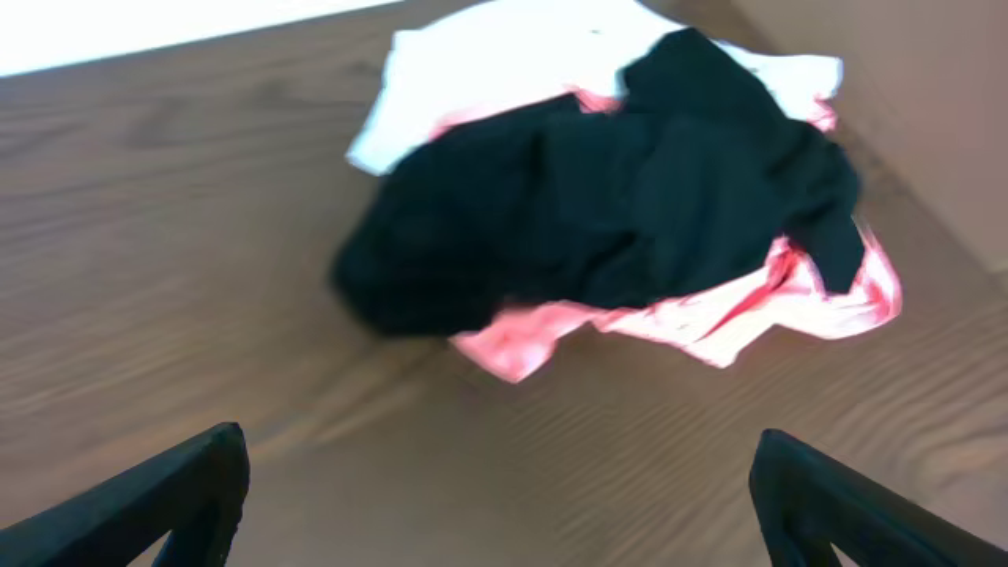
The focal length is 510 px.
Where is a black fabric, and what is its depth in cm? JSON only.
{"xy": [618, 210], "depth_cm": 25.8}
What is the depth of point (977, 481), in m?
0.316
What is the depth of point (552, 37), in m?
0.441
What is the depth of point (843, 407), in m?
0.329
